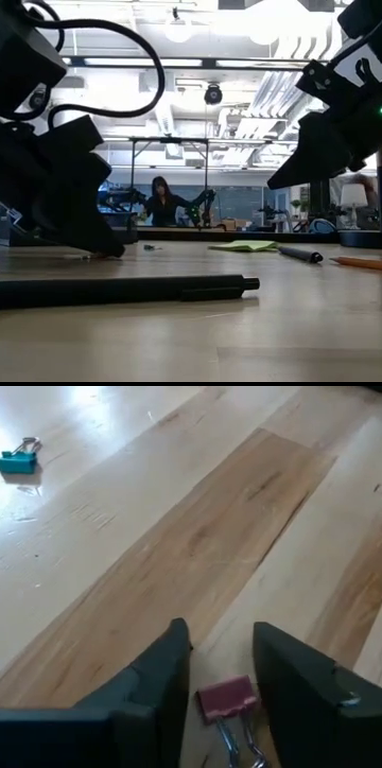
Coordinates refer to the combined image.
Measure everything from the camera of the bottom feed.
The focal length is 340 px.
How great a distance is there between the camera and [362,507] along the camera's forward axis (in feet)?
0.494

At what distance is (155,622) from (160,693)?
5.4 centimetres

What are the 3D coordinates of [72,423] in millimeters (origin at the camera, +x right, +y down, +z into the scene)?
(-58, -75, 168)

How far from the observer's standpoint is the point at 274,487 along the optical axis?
0.155m

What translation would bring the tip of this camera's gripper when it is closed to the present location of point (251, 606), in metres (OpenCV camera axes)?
(0.010, -0.010, 0.012)

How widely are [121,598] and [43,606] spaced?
0.085ft

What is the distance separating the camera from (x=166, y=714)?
0.062 meters

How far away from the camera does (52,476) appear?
150mm

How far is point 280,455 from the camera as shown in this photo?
0.543 feet

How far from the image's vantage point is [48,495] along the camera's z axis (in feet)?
0.475

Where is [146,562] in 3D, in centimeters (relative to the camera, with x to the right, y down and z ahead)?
(-1.7, -0.5, 13.0)

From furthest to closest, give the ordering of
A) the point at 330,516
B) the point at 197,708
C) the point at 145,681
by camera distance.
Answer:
the point at 330,516 > the point at 197,708 > the point at 145,681

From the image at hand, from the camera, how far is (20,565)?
126mm

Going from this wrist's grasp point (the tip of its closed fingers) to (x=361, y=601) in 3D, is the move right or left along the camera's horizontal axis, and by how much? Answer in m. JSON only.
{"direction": "right", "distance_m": 0.050}

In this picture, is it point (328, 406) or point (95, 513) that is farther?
point (328, 406)

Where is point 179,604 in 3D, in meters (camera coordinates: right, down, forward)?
(-0.004, 0.010, 0.120)

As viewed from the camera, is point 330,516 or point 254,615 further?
point 330,516

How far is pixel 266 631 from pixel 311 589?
0.038m

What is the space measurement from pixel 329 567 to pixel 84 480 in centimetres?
10.9

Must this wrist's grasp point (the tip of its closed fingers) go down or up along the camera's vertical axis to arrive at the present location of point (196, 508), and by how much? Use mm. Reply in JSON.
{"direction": "up", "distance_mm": 49}

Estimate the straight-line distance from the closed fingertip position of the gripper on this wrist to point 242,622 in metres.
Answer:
0.011

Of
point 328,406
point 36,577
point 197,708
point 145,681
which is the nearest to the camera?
point 145,681

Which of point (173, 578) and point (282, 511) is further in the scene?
point (282, 511)

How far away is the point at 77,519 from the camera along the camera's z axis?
139 millimetres

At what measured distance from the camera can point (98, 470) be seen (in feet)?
0.505

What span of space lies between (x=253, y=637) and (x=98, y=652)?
0.162 feet

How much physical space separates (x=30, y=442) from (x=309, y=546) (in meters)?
0.133
